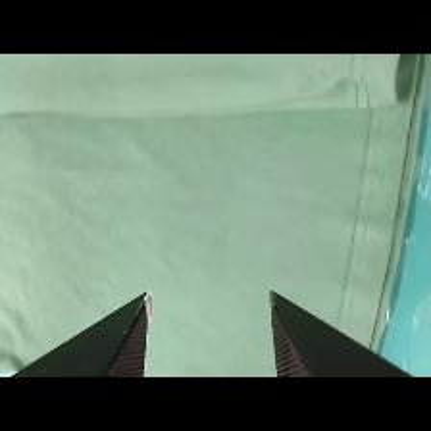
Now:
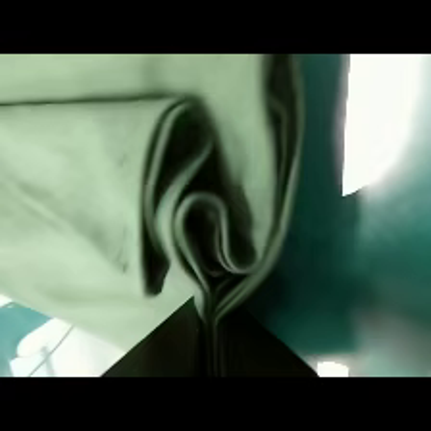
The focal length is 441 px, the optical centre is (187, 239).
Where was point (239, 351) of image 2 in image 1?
on the gripper
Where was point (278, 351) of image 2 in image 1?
on the gripper
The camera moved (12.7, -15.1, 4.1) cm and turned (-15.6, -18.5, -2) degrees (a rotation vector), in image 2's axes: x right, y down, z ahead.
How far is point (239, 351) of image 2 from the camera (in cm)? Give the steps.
Same point in image 1: it moves with the camera, so can't triangulate
Estimated depth ~ 12.2 cm
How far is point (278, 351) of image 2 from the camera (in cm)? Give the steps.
Same point in image 1: it moves with the camera, so can't triangulate
Estimated depth ~ 11.9 cm
